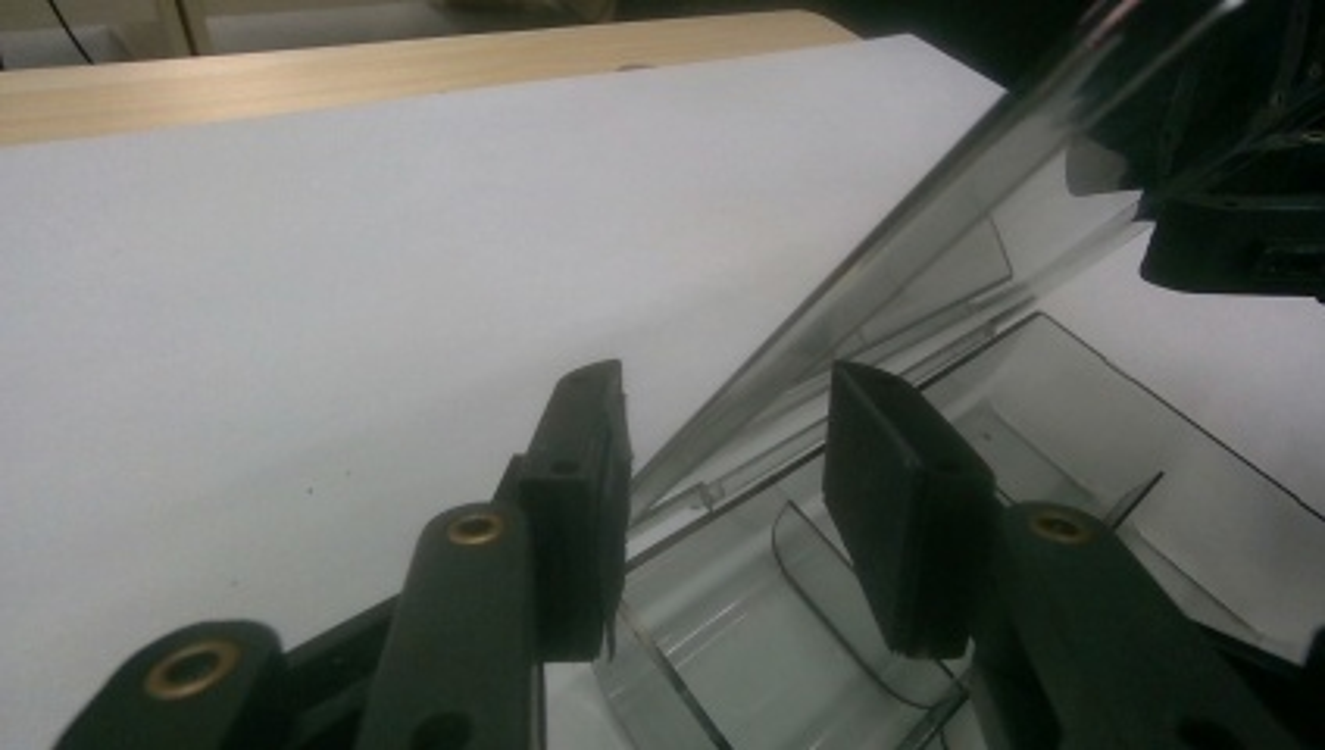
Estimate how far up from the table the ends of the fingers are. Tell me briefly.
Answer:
I'd estimate 3.3 in.
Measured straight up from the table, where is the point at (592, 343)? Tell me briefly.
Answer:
It's 0.0 in up.
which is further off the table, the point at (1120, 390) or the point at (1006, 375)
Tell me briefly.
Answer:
It's the point at (1120, 390).
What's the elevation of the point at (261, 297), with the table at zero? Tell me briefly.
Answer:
It's 0.0 in up.
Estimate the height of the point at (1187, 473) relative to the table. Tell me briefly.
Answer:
It's 1.2 in up.
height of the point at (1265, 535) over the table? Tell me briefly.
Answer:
It's 1.2 in up.
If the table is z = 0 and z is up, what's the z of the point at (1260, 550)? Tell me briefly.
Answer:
It's 1.0 in up.
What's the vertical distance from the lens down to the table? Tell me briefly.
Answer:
The camera is at 6.5 in.
